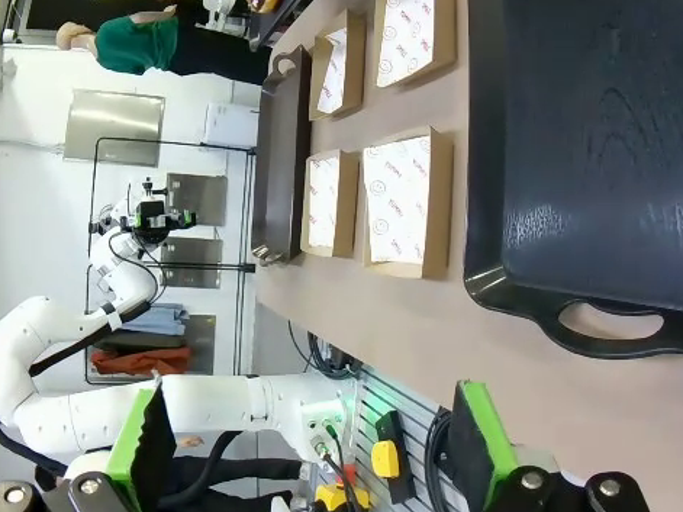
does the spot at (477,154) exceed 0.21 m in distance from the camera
Yes
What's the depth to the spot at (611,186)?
0.312 m
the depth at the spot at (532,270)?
0.382 m
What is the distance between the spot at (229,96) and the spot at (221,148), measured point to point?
0.451 m
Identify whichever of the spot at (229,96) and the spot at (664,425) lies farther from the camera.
The spot at (229,96)
